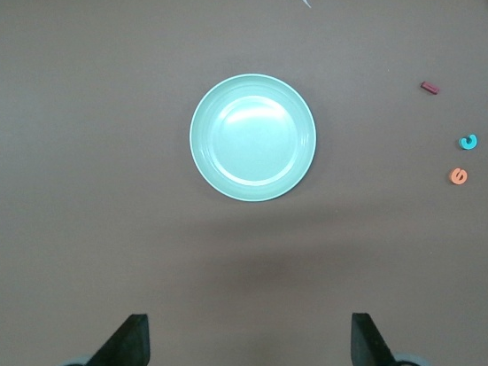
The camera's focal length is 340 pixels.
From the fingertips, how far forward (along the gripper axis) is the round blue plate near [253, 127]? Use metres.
About 0.40 metres.
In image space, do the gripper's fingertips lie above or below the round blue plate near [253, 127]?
Below.
